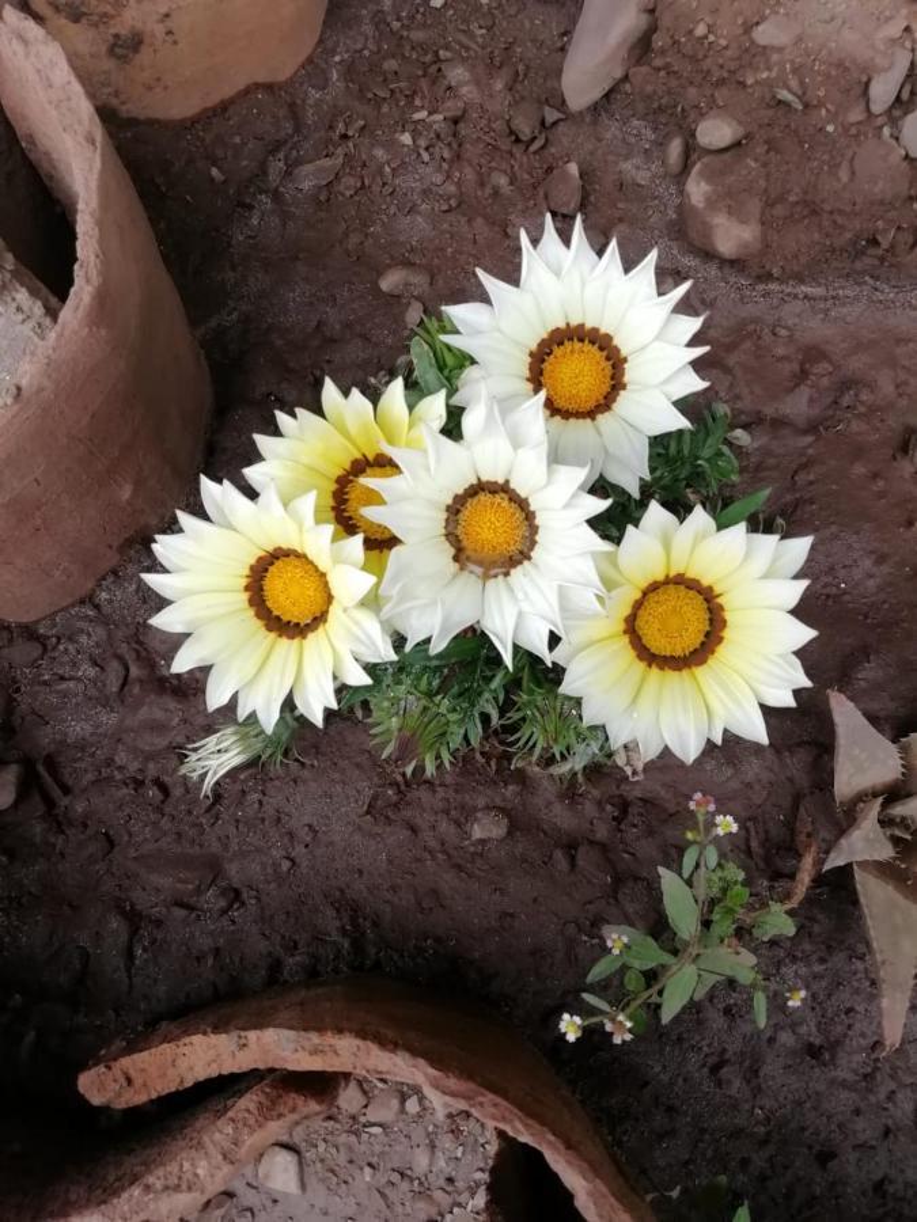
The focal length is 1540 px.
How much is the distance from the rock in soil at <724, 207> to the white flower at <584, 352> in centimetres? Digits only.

20.9

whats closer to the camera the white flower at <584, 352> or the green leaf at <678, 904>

white flower

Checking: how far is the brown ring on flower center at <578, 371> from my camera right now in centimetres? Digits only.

45.6

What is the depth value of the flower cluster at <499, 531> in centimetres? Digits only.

42.8

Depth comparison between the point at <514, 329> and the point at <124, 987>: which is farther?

point at <124, 987>

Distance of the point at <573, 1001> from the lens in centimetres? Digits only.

60.4

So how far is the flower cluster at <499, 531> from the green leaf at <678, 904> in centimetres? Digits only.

18.1

